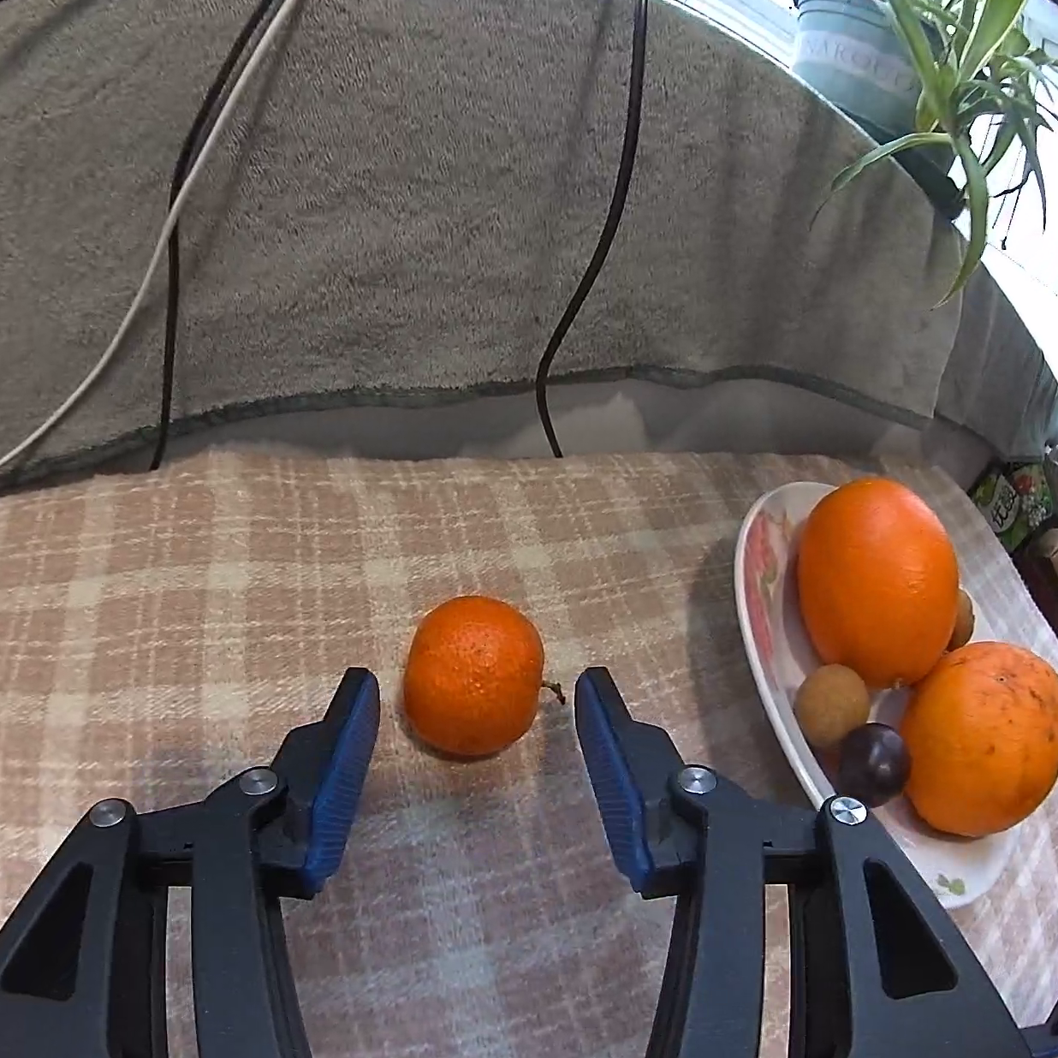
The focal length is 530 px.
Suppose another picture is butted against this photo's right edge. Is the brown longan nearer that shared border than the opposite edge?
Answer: yes
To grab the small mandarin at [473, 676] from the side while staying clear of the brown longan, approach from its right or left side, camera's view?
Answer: left
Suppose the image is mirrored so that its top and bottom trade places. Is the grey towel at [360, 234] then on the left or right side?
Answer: left
